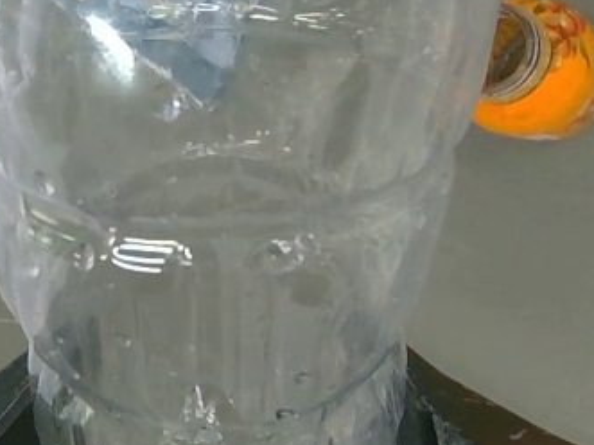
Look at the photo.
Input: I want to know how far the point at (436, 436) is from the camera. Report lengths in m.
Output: 0.093 m
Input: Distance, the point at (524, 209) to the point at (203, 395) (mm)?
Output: 342 mm
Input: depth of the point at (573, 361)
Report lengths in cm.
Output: 39.4 cm
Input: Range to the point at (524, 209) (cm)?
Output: 40.2 cm
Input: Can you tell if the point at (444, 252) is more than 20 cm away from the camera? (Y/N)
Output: Y
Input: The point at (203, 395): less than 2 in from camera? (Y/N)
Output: N
